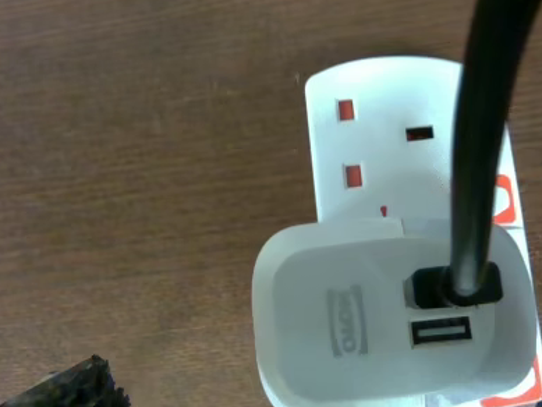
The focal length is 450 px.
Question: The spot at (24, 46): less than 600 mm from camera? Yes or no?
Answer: Yes.

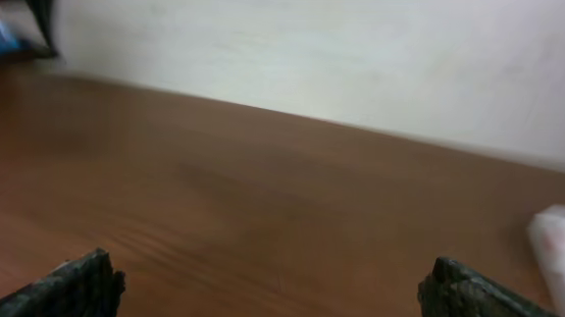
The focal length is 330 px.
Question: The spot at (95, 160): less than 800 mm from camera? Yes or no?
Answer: Yes.

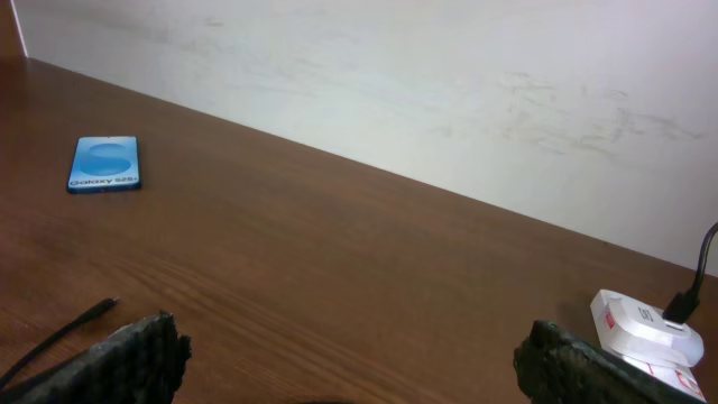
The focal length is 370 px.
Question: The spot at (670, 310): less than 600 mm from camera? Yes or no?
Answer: Yes.

